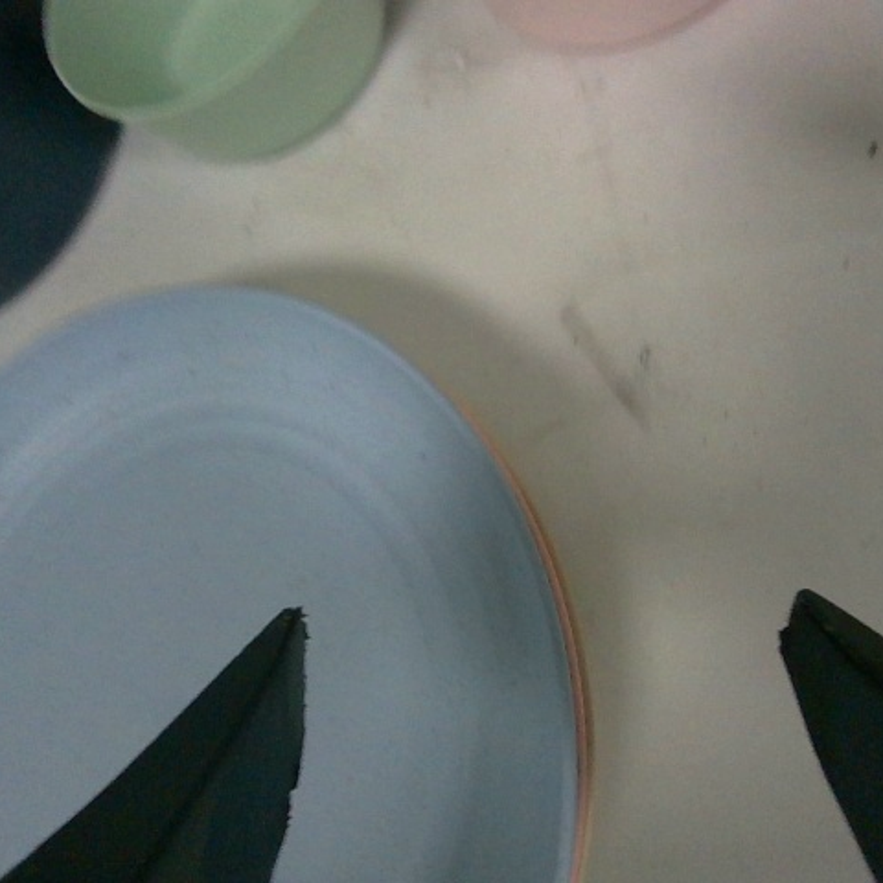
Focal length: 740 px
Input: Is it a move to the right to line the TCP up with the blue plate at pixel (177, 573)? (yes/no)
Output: No.
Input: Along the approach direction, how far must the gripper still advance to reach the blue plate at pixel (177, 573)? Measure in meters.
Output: 0.096 m.
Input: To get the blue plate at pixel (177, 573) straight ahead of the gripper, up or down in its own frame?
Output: Down.
